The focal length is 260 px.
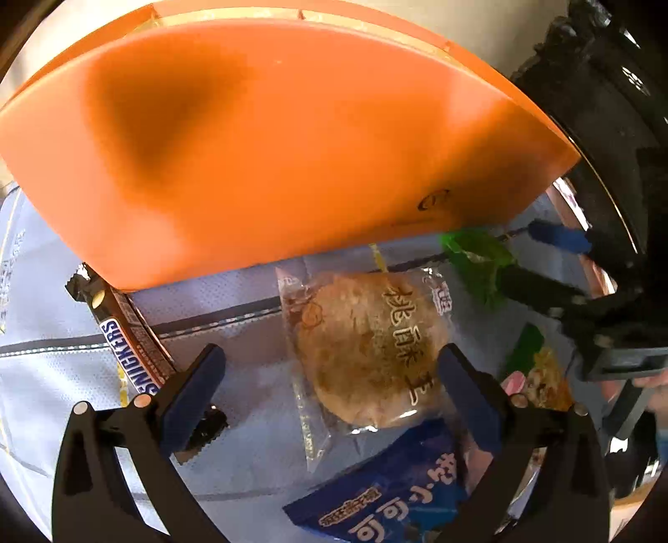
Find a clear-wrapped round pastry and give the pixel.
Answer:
(368, 346)

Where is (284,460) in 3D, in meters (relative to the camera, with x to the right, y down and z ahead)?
(-0.022, 0.090, 0.101)

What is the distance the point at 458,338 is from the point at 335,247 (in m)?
0.110

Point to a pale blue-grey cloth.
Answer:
[49, 368]

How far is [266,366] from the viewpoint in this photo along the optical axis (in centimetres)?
12.1

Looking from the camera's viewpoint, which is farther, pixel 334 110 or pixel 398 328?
pixel 398 328

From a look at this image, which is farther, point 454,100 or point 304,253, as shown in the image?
point 304,253

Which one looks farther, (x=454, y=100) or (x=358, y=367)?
(x=358, y=367)

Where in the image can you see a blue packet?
(388, 496)

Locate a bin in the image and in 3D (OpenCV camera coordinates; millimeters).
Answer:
[258, 138], at (-21, -40, 66)

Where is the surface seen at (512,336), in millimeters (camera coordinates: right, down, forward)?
(153, 51, 173)

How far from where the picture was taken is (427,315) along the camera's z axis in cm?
12.6

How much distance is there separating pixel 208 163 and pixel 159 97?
2.9cm

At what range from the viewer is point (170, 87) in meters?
0.039

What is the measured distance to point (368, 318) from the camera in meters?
0.120

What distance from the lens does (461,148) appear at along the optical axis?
96mm

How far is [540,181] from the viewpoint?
14.8 centimetres

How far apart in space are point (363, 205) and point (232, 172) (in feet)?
0.213

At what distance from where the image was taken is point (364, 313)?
0.121m

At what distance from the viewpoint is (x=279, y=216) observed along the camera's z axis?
107mm

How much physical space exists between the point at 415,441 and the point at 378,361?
51 millimetres
